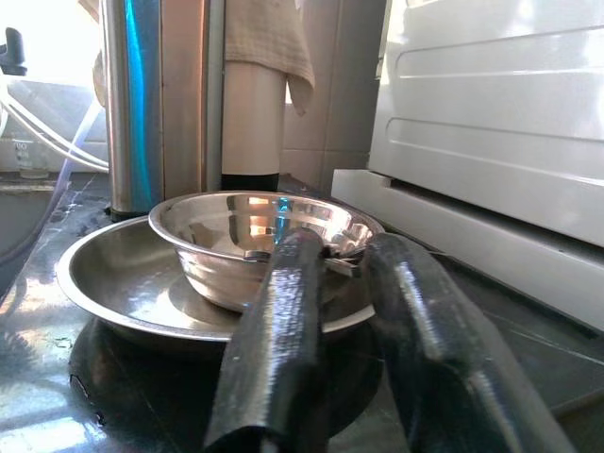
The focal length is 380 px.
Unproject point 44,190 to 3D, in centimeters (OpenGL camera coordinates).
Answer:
(-32.7, 4.1, -48.6)

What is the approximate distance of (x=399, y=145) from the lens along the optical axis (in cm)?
49.9

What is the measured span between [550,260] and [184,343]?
1.002ft

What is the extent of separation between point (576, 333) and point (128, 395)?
0.284 m

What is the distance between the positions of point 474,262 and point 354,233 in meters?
0.201

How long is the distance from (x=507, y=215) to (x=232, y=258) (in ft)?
0.952

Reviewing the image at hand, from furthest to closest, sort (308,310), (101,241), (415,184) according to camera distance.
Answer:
(415,184), (101,241), (308,310)

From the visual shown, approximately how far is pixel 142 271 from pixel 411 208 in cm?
34.0

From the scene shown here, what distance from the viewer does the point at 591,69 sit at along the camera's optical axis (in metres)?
0.285

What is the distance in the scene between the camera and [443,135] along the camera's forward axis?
1.400ft

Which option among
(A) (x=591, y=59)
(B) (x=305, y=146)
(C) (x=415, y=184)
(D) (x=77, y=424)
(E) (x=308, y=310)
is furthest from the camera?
(B) (x=305, y=146)

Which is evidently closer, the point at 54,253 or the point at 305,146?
the point at 54,253

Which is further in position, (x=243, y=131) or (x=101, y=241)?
(x=243, y=131)

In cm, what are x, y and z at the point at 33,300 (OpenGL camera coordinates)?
(-15.7, -4.7, -22.4)

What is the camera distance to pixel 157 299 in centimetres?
23.7

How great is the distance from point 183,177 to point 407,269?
327 mm

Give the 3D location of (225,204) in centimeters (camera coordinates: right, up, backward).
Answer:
(-5.6, 1.3, -28.9)

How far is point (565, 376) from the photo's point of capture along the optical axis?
0.215 meters

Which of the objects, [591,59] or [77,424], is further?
[591,59]

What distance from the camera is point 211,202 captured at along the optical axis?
0.283 m

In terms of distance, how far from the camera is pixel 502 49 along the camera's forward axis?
352mm

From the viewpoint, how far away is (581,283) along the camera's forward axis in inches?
11.55

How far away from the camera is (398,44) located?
485mm
